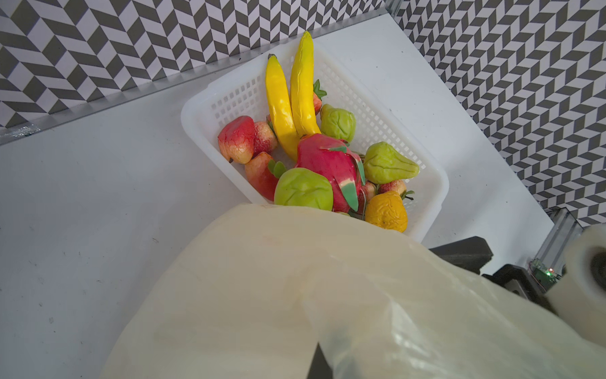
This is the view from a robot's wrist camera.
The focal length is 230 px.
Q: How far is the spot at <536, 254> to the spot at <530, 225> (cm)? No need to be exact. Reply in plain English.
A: Just about 7 cm.
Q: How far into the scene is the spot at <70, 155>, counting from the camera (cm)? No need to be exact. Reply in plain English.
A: It's 39 cm away.
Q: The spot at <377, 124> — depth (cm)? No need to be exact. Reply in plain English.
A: Roughly 41 cm from the viewpoint.
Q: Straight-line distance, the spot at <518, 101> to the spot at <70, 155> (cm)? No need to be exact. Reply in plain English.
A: That's roughly 91 cm.
